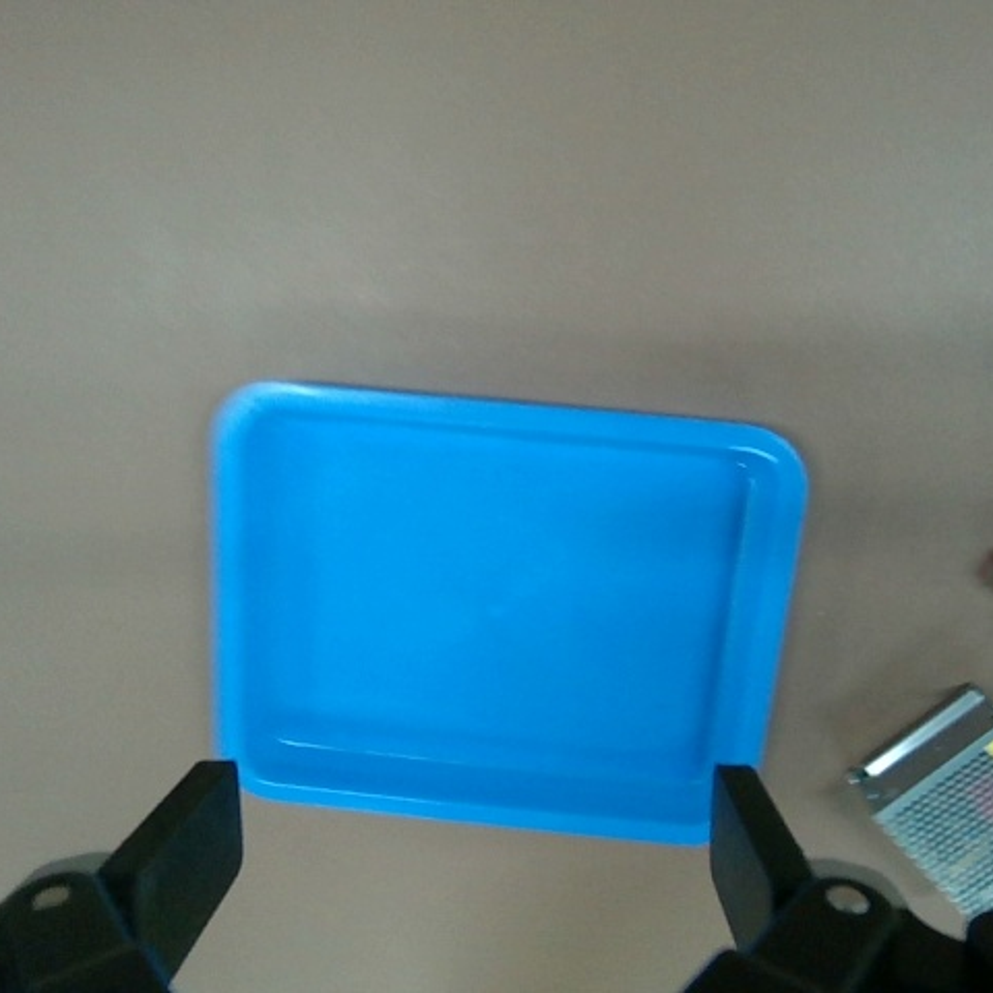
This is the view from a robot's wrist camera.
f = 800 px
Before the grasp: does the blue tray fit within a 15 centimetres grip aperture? No.
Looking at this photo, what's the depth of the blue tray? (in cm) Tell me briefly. The distance from the camera to the blue tray is 49.8 centimetres.
